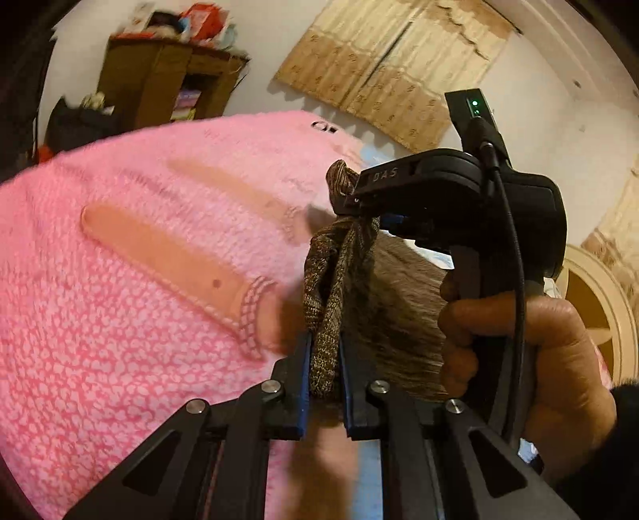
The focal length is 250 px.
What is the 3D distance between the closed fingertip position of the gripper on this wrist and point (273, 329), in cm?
2.8

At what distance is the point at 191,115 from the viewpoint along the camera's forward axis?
1.400 m

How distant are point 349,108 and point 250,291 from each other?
2.041m

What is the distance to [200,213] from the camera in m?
0.164

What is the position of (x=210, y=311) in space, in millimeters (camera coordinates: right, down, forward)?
(-60, 19, 122)

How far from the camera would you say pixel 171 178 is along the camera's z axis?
0.565 ft

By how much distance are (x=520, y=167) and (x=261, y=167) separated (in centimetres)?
265.2

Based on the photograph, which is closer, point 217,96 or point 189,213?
point 189,213

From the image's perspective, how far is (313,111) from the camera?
5.761 feet

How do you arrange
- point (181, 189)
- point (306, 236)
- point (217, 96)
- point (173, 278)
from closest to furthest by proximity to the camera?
point (173, 278) < point (181, 189) < point (306, 236) < point (217, 96)

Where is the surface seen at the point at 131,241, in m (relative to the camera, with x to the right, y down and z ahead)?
(-0.116, -0.021, 0.116)

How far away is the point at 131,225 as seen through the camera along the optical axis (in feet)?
0.401

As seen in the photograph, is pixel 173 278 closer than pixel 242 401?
No

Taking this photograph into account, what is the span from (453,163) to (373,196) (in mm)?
45

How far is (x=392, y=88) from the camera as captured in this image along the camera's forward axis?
1.489 metres

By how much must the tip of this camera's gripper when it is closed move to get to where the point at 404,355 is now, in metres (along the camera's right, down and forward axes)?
(0.059, 0.021, 0.031)

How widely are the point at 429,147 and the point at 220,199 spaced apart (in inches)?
84.57

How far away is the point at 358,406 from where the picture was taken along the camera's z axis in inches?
2.71

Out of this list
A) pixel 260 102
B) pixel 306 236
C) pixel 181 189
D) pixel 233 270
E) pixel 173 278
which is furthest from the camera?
pixel 260 102

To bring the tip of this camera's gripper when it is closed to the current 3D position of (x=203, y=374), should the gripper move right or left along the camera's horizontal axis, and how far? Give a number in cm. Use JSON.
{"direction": "left", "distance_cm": 5.5}

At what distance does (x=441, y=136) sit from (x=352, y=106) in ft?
2.644

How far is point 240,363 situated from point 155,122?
1605mm

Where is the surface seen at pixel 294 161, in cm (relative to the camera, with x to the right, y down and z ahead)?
(-4.2, -17.3, 34.2)

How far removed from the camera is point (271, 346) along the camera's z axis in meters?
0.128

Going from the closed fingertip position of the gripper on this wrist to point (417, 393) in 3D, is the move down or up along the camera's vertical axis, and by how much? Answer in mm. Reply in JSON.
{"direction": "down", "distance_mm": 45}

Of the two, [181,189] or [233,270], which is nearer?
[233,270]

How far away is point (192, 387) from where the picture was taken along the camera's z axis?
0.092m
